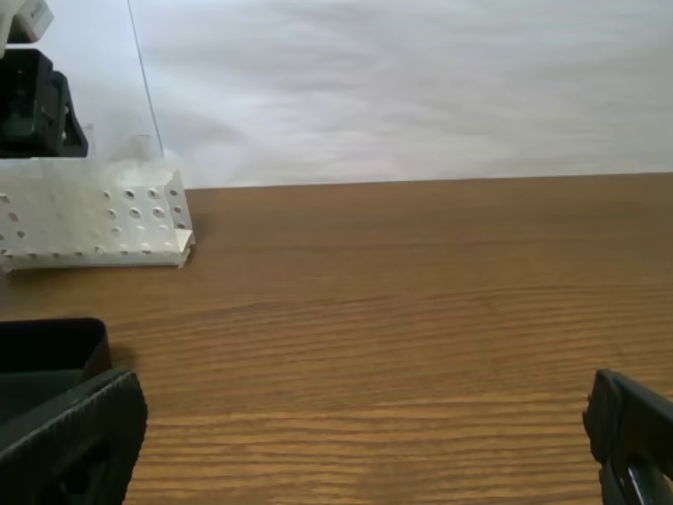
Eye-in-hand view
How far do the fingertips need to slide left or right to match up with the white perforated plastic rack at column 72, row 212?
a: 291 mm right b: 291 mm left
=> b
How far away along the pointing direction is the white perforated plastic rack from the gripper fingertips?
a: 586 mm b: 141 mm c: 69 mm d: 287 mm
=> d
